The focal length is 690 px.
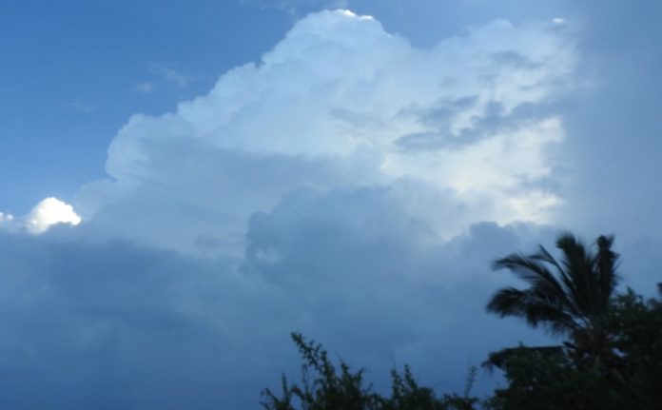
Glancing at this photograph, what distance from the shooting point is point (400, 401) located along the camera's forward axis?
11438mm

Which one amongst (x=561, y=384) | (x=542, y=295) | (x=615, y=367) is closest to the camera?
(x=561, y=384)

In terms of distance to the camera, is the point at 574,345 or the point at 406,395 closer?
the point at 406,395

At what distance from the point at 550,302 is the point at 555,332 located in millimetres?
953

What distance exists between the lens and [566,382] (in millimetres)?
10922

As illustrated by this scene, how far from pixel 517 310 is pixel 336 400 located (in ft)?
40.2

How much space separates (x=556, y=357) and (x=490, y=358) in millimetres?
10141

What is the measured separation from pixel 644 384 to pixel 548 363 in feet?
4.84

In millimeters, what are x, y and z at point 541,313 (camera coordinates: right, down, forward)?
(6592, 3392, 21594)

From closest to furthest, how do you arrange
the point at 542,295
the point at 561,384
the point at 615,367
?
the point at 561,384, the point at 615,367, the point at 542,295

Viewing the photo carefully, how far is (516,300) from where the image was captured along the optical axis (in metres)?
21.9

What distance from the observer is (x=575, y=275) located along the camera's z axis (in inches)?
850

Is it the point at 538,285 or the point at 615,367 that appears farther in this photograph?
the point at 538,285

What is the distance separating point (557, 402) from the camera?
11094 millimetres

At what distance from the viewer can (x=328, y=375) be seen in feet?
38.4

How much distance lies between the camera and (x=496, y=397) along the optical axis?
12.1 meters

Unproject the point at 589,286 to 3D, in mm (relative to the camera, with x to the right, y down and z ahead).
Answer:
(7974, 2526, 21312)

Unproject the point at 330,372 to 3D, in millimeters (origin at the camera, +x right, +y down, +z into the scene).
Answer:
(-8, 2850, 11750)

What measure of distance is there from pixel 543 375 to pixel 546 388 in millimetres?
332

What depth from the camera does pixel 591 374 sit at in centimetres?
1102

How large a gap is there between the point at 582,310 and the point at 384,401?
1185 centimetres

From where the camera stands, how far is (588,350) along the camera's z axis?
19438 mm
